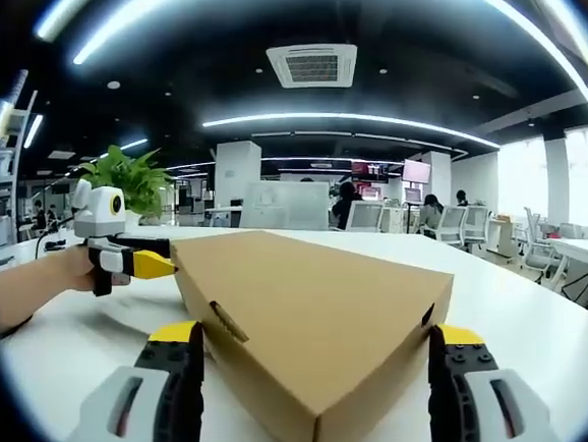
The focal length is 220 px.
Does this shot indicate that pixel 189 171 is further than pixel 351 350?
Yes

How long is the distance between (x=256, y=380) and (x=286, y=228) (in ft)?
3.30

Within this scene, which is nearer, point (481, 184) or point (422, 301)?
point (422, 301)

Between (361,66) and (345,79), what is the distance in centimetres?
29.5

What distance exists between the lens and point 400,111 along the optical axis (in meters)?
3.15

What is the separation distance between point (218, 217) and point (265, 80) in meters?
2.71

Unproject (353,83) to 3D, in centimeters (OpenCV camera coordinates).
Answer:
(80.9, -199.0, 251.2)

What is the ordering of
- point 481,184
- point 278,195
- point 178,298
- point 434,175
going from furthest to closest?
point 434,175 > point 481,184 > point 278,195 > point 178,298

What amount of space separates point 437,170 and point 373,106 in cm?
309.1

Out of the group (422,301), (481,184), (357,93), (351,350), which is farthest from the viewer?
(481,184)

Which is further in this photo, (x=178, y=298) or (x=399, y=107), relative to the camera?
(x=399, y=107)

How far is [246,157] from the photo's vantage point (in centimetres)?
465.2

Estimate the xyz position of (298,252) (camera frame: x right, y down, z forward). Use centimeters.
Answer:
(0.4, 3.0, 20.5)

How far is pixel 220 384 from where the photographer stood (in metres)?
0.13

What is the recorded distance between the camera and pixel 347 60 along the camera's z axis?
71.94 inches

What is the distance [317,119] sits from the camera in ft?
13.15

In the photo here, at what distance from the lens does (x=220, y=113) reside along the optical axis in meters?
3.41

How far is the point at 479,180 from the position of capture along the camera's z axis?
12.681 ft

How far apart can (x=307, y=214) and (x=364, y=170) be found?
253.1cm

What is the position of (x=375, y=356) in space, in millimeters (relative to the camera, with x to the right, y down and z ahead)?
(31, 53, 67)

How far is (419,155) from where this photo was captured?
518.8 cm

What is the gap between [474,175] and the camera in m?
4.06

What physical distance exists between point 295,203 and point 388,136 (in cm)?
465.7
